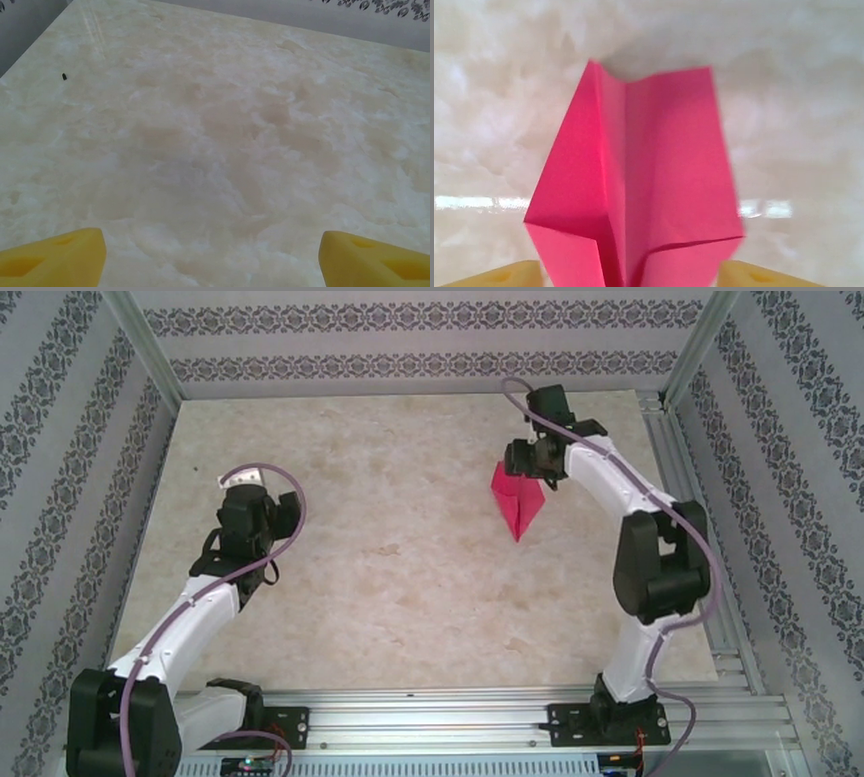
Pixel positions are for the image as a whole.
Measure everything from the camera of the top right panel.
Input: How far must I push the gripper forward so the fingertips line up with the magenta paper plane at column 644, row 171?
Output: 10.4 centimeters
